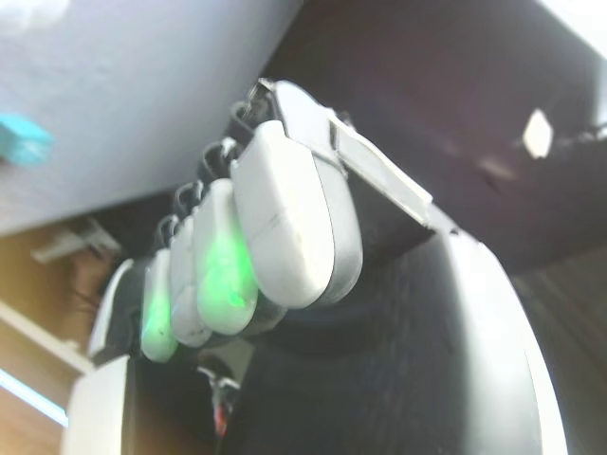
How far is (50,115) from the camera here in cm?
27.5

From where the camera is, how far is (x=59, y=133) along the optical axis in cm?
29.5

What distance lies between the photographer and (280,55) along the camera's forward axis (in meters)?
0.631

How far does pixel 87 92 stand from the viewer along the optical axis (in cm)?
29.5

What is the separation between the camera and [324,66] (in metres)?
0.632

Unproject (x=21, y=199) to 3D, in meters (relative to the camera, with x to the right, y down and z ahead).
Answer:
(-0.301, -0.042, 0.303)

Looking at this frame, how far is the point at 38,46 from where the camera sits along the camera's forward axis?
0.228m

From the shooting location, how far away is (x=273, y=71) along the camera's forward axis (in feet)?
2.132

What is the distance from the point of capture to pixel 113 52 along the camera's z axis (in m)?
0.291

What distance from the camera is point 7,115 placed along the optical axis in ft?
0.790
